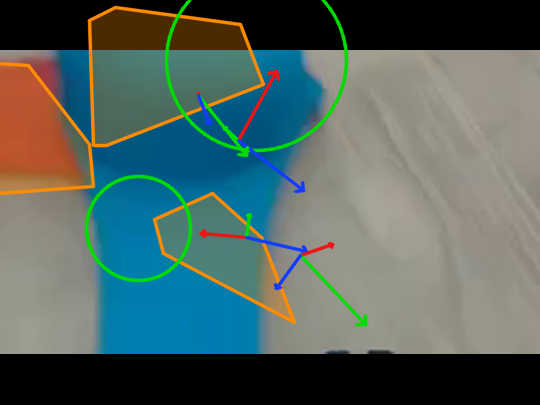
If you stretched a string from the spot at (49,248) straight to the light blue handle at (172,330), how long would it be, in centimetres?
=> approximately 3.9 centimeters
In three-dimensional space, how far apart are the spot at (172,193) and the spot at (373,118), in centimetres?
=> approximately 6.3 centimeters
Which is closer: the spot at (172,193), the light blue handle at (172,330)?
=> the light blue handle at (172,330)
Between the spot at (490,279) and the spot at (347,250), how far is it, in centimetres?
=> approximately 3.5 centimeters
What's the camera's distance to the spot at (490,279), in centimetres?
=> approximately 15.8 centimeters
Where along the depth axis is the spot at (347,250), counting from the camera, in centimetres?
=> approximately 16.1 centimeters
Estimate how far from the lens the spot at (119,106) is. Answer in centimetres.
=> approximately 15.1 centimeters
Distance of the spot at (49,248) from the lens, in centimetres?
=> approximately 15.5 centimeters
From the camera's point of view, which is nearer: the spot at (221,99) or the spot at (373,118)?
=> the spot at (221,99)
